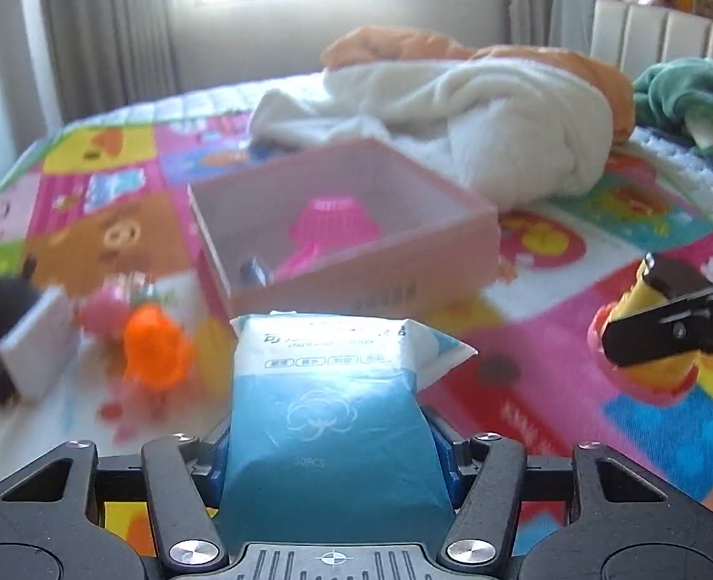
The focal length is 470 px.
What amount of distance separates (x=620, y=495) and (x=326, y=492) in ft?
0.210

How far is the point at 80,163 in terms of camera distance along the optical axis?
0.652m

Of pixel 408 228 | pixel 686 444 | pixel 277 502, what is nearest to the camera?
pixel 277 502

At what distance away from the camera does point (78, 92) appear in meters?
1.571

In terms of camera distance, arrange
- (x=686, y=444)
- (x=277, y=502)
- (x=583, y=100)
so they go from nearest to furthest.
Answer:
1. (x=277, y=502)
2. (x=686, y=444)
3. (x=583, y=100)

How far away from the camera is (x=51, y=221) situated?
20.23 inches

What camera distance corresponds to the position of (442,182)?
370 millimetres

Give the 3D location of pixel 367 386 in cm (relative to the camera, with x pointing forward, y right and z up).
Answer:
(11.9, 0.3, -2.5)

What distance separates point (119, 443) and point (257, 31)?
2.024 meters

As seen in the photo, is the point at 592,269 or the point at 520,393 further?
the point at 592,269

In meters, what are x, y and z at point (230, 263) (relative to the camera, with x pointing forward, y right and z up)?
(0.398, -0.109, 0.023)

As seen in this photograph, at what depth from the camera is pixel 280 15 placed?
1.829 m

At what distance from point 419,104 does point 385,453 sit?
557 millimetres

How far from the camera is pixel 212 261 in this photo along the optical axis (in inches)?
12.11

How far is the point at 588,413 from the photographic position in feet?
0.851

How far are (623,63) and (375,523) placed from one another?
193.0cm

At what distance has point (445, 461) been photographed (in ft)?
0.343

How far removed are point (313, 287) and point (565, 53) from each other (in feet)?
2.044

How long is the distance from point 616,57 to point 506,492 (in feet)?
6.422

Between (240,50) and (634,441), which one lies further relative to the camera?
(240,50)

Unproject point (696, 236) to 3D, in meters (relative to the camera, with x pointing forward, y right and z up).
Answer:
(0.449, 0.406, 0.065)

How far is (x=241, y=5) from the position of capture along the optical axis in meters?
1.741

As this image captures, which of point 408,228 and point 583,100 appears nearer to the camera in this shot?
point 408,228
